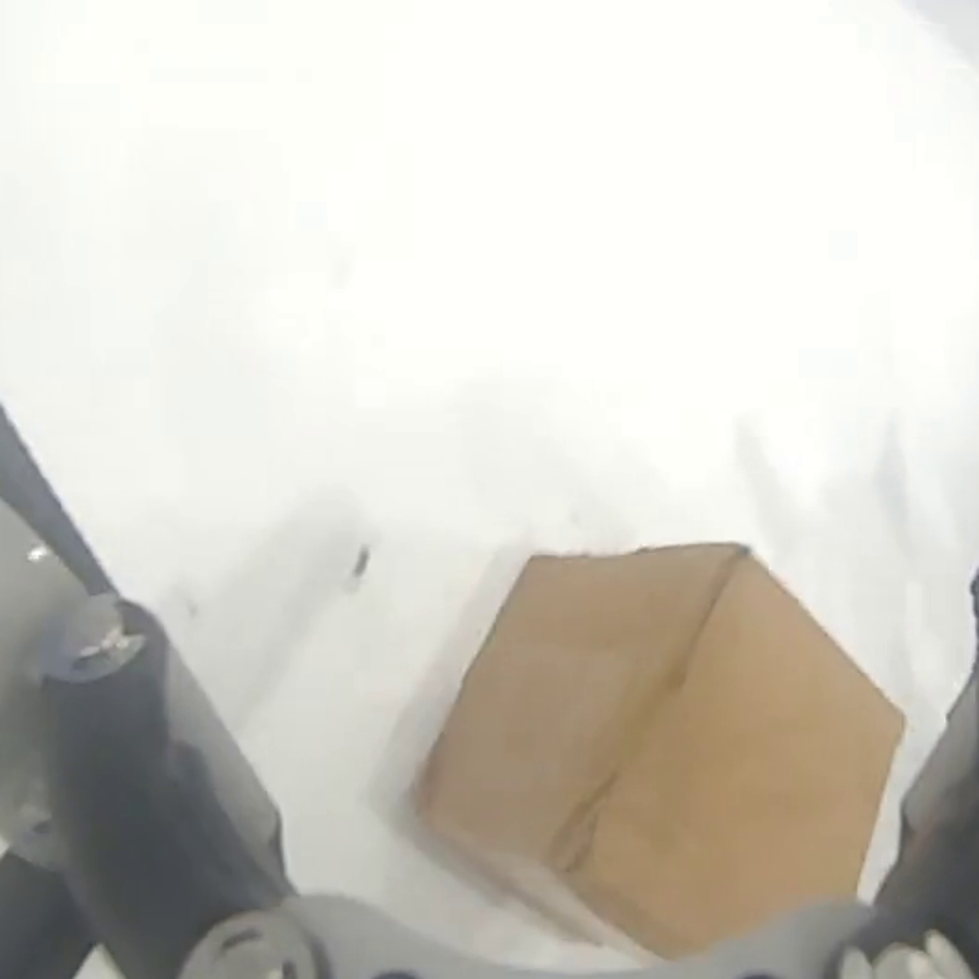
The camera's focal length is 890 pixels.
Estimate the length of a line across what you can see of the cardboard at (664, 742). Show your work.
True span ≈ 10.9 cm
Edges: (482, 651), (867, 843)
Apparent span = sqrt((867 - 482)^2 + (843 - 651)^2) = 430 px
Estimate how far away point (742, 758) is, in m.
0.197
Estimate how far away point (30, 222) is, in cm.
18.9
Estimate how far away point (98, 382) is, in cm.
19.3
